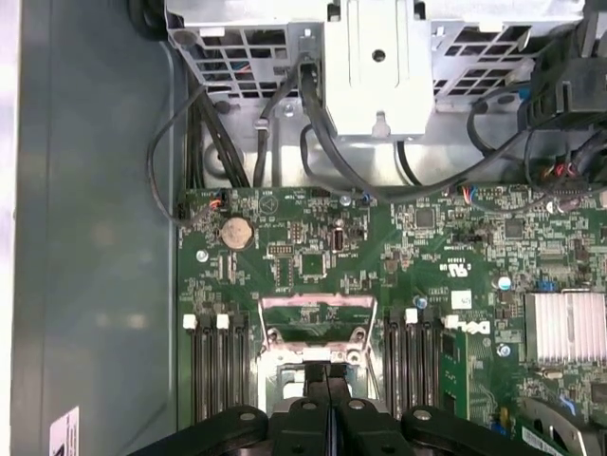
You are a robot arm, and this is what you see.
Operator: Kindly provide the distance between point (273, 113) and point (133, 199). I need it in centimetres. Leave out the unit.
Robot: 11.9
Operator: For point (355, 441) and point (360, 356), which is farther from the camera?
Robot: point (360, 356)
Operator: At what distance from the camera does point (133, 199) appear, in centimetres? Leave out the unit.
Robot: 19.1
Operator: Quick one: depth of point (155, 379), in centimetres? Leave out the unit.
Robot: 21.5
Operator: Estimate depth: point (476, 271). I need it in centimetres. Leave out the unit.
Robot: 24.4
